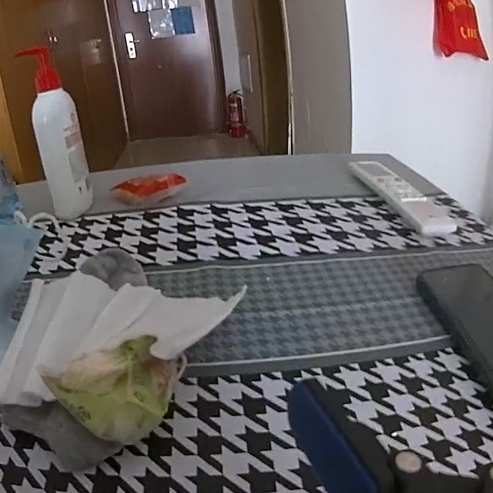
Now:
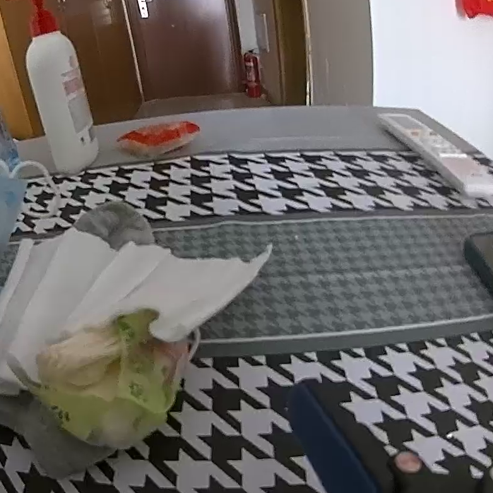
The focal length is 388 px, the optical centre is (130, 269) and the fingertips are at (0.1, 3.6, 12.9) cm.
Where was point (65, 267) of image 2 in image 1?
[74, 304]
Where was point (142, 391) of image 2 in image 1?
[144, 398]
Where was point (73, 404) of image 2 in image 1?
[95, 405]
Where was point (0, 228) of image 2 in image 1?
[17, 270]
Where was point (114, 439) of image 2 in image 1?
[123, 436]
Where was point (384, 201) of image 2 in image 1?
[347, 245]
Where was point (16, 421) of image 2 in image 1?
[37, 428]
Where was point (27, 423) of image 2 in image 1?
[47, 429]
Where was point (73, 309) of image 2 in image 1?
[84, 337]
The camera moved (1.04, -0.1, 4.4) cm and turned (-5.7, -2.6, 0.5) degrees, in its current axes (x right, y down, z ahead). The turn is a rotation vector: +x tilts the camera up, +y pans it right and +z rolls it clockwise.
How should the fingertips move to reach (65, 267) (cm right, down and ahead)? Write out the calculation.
Same point in image 1: (74, 304)
Lens distortion: small
With the camera's turn undone = (74, 304) rotated by (5.7, 2.6, -0.5) degrees = (92, 266)
Disparity in x = 92 - 65 = 27 px
Pixels from centre = 92 - 130 = -38 px
Depth = (focal length · move right - pixels from centre · move ahead) / disparity = (388 · 1.04 - (-38) · 4.4) / 27 = (403.52 - (-167.2)) / 27 = 570.72 / 27 = 21.1 cm
Right of the camera = (x - centre x) · depth / focal length = (65 - 130) · 21.1 / 388 = -3.5 cm
Down from the camera = (y - centre y) · depth / focal length = (267 - 269) · 21.1 / 388 = -0.1 cm
Offset = (right, down, depth) - fingertips = (-3.5, -0.1, 21.1) - (0.1, 3.6, 12.9) = (-3.6, -3.7, 8.2) cm
If I closed now, would that point be between the fingertips? no
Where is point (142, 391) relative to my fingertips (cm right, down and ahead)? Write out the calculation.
Same point in image 1: (144, 398)
Lens distortion: small
With the camera's turn undone = (144, 398) rotated by (5.7, 2.6, -0.5) degrees = (162, 356)
Disparity in y = 356 - 391 = -35 px
Pixels from centre = 356 - 269 = 87 px
Depth = (focal length · move down - pixels from centre · move ahead) / disparity = (388 · (-0.1) - 87 · 4.4) / (-35) = (-38.8 - 382.8) / (-35) = -421.6 / (-35) = 12.0 cm
Right of the camera = (x - centre x) · depth / focal length = (142 - 130) · 12.0 / 388 = 0.4 cm
Down from the camera = (y - centre y) · depth / focal length = (391 - 269) · 12.0 / 388 = 3.8 cm
Offset = (right, down, depth) - fingertips = (0.4, 3.8, 12.0) - (0.1, 3.6, 12.9) = (0.3, 0.2, -0.9) cm
If I closed now, would that point be between the fingertips? yes
